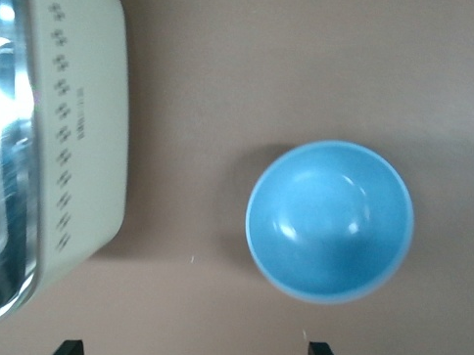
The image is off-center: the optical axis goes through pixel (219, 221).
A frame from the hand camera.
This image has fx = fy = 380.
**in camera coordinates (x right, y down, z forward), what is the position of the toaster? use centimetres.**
(-10.2, -7.8, 18.9)

